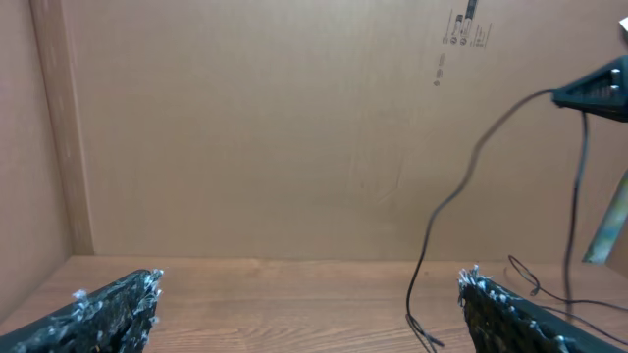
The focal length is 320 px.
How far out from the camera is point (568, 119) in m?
0.85

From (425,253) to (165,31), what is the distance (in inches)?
35.43

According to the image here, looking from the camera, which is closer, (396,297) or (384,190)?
(396,297)

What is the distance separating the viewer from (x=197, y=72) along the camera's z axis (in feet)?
2.40

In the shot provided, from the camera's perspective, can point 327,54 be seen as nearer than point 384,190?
Yes

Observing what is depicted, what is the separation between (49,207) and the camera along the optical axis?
77.5cm

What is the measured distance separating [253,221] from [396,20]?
0.62 meters

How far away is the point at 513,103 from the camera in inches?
32.33

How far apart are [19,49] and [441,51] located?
0.93m

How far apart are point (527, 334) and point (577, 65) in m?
1.00

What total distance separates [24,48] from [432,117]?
94.4 centimetres

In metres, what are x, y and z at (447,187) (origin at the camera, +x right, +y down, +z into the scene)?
(0.371, 0.030, 0.891)

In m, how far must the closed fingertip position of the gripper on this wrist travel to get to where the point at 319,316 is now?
0.69

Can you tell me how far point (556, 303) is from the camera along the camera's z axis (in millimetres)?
820

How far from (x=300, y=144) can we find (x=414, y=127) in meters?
0.30

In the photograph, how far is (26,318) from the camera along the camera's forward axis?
25.47 inches

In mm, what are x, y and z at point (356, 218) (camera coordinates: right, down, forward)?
(116, 116, 899)

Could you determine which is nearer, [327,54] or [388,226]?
[327,54]

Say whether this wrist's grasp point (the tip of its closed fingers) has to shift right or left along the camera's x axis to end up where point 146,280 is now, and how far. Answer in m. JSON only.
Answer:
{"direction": "left", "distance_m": 0.047}

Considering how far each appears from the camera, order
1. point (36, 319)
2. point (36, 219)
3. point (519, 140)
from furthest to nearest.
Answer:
1. point (519, 140)
2. point (36, 219)
3. point (36, 319)

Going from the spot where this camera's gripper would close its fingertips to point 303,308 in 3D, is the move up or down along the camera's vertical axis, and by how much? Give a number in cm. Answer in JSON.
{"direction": "down", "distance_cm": 27.2}

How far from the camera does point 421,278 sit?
34.57 inches

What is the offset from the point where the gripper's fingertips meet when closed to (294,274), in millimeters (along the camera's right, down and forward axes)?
(-54, 226, 758)

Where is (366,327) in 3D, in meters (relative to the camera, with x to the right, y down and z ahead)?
(0.113, 0.331, 0.700)

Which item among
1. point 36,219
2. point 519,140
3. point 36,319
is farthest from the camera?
point 519,140

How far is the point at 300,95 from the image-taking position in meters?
0.77

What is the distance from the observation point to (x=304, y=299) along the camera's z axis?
2.519 ft
